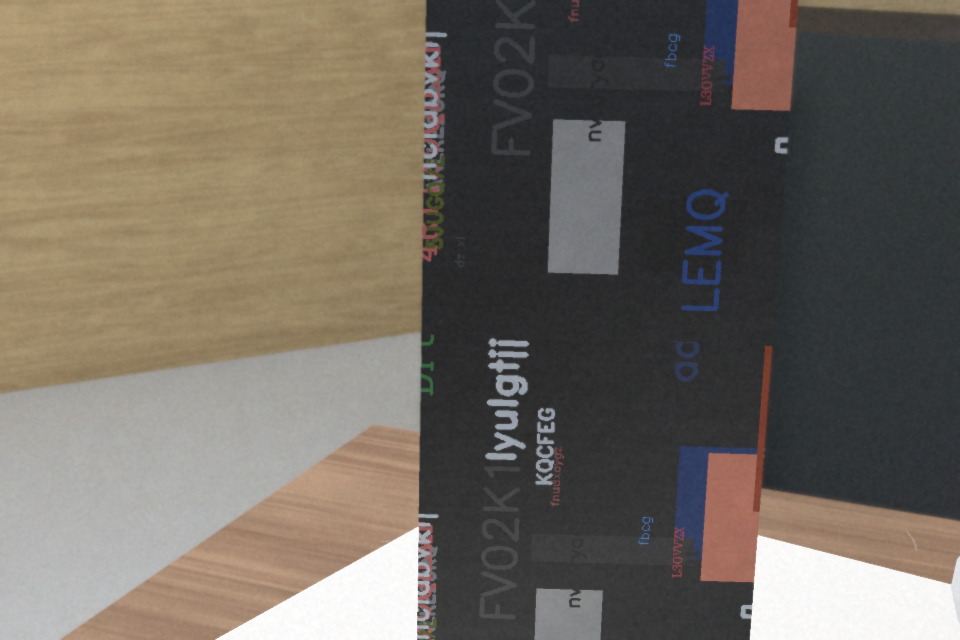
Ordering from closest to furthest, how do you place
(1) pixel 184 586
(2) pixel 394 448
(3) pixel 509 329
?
(3) pixel 509 329 → (1) pixel 184 586 → (2) pixel 394 448

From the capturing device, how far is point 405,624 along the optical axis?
44.4 centimetres

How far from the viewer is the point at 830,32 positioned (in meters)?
2.27

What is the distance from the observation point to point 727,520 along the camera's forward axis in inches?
13.03

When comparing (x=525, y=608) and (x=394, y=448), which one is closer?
(x=525, y=608)

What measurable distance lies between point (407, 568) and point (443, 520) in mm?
150

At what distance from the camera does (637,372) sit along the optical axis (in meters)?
0.32

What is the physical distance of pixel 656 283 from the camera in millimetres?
318

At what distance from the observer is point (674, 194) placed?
1.027ft

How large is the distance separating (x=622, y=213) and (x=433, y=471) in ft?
0.21

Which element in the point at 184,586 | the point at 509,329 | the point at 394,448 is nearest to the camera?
the point at 509,329

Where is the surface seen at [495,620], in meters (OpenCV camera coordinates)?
(0.003, 0.062, 0.338)

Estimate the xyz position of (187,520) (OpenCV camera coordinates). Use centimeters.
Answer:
(-42.7, 29.3, 239.0)

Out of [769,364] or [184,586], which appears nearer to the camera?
[769,364]

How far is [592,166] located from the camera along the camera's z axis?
31.2cm

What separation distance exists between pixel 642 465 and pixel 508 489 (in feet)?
0.09

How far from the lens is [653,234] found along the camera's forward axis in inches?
12.41

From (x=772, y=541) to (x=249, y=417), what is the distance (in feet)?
7.80

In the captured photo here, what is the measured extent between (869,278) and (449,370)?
6.754 feet

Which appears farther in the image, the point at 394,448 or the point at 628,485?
the point at 394,448

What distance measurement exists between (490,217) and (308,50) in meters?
2.82

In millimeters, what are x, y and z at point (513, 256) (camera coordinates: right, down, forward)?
(6, -12, 317)

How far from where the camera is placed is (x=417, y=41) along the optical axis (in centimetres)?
318.7
